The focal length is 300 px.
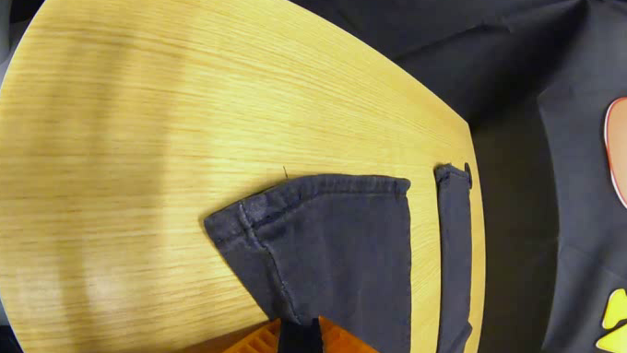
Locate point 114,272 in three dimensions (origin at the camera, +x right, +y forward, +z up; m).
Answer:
(-0.073, 0.084, -0.038)

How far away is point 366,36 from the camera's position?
62.2 cm

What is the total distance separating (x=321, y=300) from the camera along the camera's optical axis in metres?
0.15

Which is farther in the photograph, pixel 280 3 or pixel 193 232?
pixel 280 3

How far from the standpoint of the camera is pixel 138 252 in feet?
0.31

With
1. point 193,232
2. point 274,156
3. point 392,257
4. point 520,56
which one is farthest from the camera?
point 520,56

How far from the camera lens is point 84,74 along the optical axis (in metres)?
0.09

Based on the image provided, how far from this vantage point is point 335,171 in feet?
0.63

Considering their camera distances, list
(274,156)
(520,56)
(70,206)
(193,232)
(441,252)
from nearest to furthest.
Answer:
(70,206) → (193,232) → (274,156) → (441,252) → (520,56)

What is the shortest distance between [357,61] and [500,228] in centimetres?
54.9

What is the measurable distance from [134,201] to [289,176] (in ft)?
0.28

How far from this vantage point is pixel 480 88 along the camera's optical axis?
0.60 meters

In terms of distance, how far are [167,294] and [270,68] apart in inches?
5.87

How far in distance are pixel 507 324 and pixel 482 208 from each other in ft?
1.10

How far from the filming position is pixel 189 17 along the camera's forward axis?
0.425 ft

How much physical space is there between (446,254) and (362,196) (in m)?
0.20

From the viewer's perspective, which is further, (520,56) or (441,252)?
(520,56)

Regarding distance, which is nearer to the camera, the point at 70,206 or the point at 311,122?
the point at 70,206

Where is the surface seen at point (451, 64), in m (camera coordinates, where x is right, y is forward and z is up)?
(0.331, 0.612, 0.313)

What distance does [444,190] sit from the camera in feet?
1.12

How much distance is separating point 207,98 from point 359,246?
0.458ft

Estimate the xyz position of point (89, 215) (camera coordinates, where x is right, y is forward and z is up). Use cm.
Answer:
(-8.0, 8.3, -1.3)

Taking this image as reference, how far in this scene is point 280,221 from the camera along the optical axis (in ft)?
0.47
